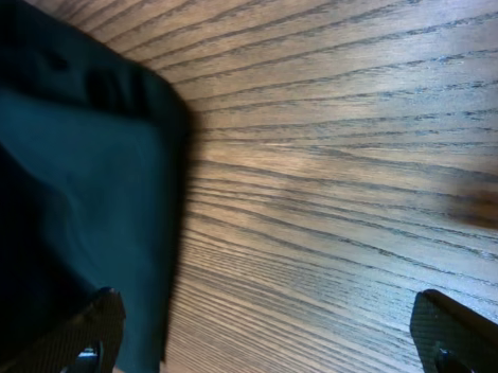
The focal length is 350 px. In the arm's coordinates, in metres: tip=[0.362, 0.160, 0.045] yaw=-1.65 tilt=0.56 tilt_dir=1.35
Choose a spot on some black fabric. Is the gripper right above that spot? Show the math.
Black fabric: pixel (59, 120)
Where the gripper would land: (338, 228)
Offset right in the image ≈ -0.148 m
Offset up in the image ≈ 0.032 m
Image right, in the arm's axes = (cos(yaw), sin(yaw)) = (cos(-1.65), sin(-1.65)) = (-0.079, -0.997)
Image up, in the arm's axes = (-sin(yaw), cos(yaw)) = (0.997, -0.079)
Move = offset right × image right + offset up × image up = -0.148 × (-0.079, -0.997) + 0.032 × (0.997, -0.079) = (0.044, 0.145) m
Target = tip + move = (0.362, 0.160) + (0.044, 0.145) = (0.406, 0.305) m
Distance to move = √(0.044² + 0.145²) = 0.152 m
Lined up (within 0.02 m)? 0.152 ≥ 0.02, so no
